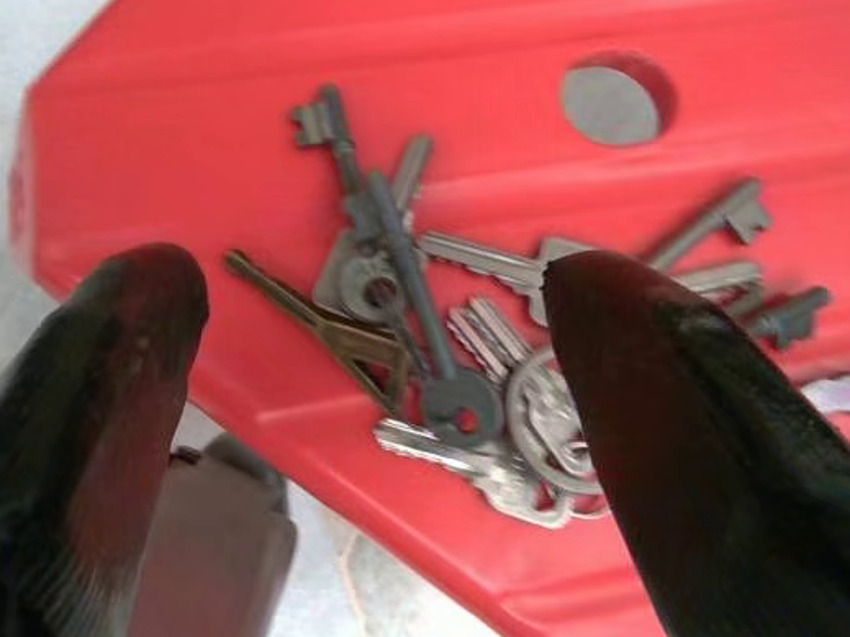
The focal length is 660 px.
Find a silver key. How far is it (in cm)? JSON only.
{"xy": [488, 469], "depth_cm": 15.2}
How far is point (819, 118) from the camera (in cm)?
18.2
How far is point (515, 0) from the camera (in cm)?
18.6
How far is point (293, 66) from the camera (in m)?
0.18
